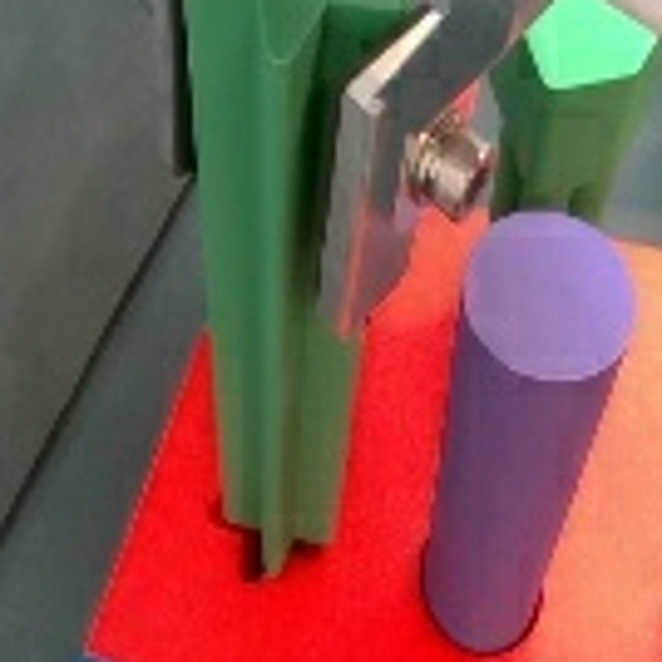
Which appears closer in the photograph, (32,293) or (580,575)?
(580,575)

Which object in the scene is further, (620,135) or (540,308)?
(620,135)

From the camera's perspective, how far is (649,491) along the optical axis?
248mm

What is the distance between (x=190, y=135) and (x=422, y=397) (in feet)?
0.453

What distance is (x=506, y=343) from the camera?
0.151m

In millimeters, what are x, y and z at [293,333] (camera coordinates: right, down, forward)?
(-8, 0, 167)

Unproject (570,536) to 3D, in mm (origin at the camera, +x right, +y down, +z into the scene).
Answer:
(71, 46, 242)

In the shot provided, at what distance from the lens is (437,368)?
0.271m

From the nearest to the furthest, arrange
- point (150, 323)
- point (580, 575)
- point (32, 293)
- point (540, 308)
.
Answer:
point (540, 308)
point (580, 575)
point (32, 293)
point (150, 323)

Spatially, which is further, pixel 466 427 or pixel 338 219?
pixel 466 427

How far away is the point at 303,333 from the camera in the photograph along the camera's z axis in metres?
0.172

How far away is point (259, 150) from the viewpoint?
0.134 metres

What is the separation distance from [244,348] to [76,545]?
160 mm

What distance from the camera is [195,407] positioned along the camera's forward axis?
266 millimetres

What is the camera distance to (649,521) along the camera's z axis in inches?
9.58

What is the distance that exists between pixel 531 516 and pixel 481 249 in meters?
0.048

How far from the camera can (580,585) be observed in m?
0.234

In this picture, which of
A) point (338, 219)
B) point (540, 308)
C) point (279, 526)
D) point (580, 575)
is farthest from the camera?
point (580, 575)

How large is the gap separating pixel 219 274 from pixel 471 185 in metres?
0.062

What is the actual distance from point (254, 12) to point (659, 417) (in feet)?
0.619

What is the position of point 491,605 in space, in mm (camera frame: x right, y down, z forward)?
(41, 54, 207)

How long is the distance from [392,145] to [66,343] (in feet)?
0.793

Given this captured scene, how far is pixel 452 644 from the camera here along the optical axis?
227 mm
